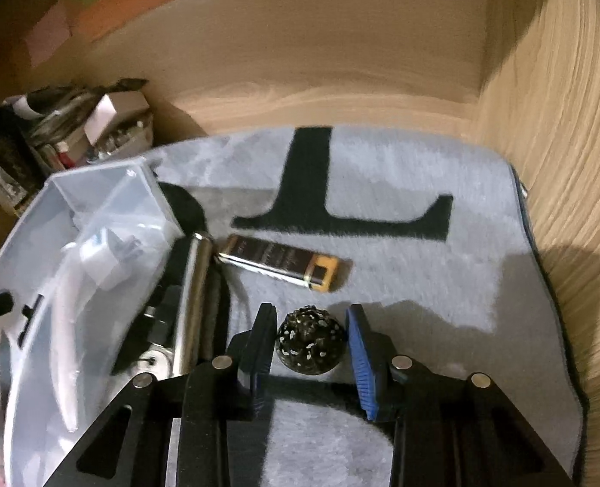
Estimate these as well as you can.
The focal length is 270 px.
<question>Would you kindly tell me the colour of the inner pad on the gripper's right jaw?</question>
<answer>The inner pad on the right jaw is blue.</answer>
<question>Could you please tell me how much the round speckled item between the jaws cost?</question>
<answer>I'm sorry, but I can't tell its price from the photo.</answer>
<question>Camera-to-small dark spiky ball at pixel (310, 342) range?</question>
<answer>4.1 inches</answer>
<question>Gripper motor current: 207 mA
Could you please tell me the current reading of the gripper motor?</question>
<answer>The gripper motor current reads 207 mA.</answer>
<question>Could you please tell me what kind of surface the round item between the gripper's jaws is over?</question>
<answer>A grey fabric mat with black markings.</answer>
